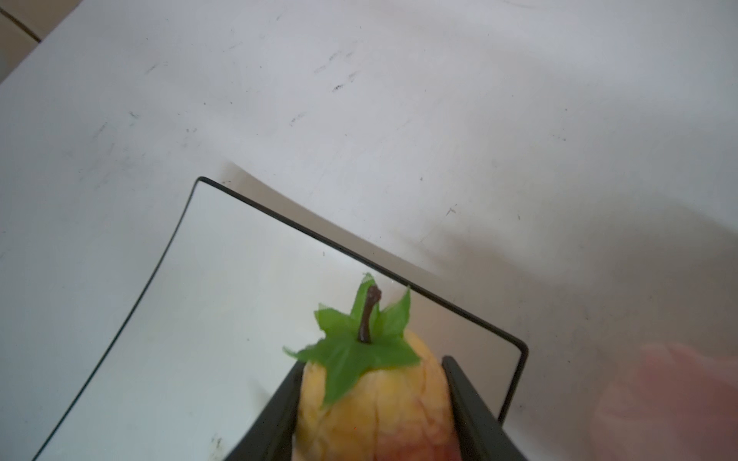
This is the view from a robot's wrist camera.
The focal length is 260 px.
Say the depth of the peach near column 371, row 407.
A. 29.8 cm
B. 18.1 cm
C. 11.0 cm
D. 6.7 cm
D. 6.7 cm
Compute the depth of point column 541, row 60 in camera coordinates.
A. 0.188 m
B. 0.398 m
A. 0.188 m
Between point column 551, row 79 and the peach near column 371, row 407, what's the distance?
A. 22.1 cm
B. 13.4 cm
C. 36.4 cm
A. 22.1 cm
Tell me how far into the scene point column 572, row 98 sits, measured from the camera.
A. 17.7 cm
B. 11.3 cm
A. 17.7 cm
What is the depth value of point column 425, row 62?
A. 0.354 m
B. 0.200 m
B. 0.200 m
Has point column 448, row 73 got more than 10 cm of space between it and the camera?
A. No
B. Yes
B. Yes
